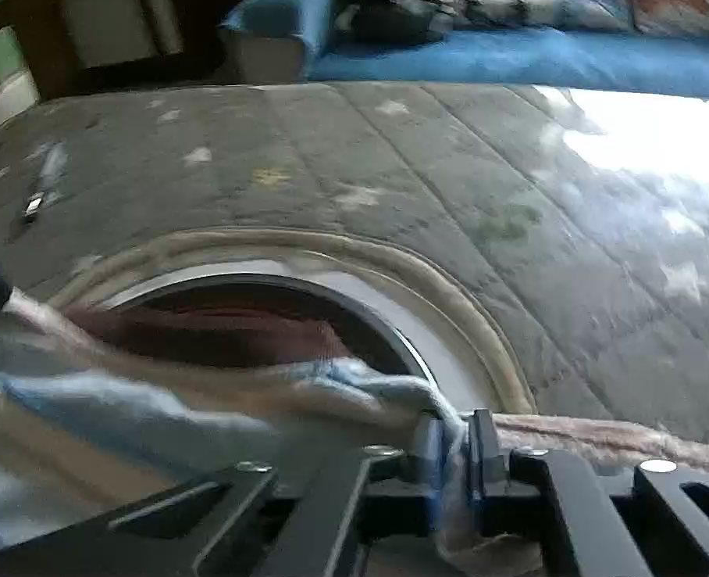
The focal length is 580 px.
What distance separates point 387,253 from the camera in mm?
287

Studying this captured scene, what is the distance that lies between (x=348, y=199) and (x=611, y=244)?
149 millimetres

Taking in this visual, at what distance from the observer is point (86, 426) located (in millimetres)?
186

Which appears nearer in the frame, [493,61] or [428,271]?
[428,271]

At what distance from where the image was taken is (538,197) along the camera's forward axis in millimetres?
297

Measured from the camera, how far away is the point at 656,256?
0.809 ft

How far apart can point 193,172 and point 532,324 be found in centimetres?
27.4

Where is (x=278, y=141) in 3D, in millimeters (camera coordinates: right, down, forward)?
(-57, -105, 410)

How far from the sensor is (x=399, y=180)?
0.336m

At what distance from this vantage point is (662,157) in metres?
0.302

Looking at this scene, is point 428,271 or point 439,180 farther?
point 439,180

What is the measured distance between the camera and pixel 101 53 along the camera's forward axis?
105.91 inches

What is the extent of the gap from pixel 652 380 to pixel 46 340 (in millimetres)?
243

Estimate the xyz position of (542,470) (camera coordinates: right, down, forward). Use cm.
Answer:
(3.0, 3.0, 8.8)

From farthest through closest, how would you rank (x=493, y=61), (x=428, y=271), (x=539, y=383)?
(x=493, y=61) → (x=428, y=271) → (x=539, y=383)

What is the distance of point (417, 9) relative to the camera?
1314mm

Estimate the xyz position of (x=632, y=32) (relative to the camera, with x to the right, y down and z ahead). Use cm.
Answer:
(69.4, -66.6, 126.7)

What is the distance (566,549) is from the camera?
6.3cm

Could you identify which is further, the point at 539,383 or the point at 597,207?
the point at 597,207

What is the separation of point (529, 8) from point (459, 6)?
0.187 meters

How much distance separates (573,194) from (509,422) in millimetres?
154

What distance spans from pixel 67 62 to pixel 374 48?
2.261m

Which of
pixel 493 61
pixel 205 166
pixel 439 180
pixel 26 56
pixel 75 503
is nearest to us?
pixel 75 503
